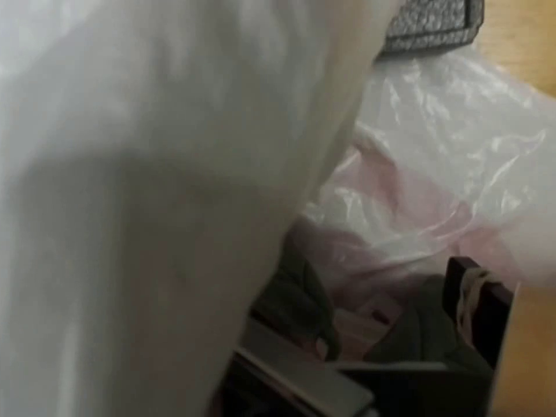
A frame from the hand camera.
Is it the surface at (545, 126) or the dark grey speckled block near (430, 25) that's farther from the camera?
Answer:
surface at (545, 126)
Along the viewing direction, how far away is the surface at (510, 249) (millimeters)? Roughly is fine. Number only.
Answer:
206
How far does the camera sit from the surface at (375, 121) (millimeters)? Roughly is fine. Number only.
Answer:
201
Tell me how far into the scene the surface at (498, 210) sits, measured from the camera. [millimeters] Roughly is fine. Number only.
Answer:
206
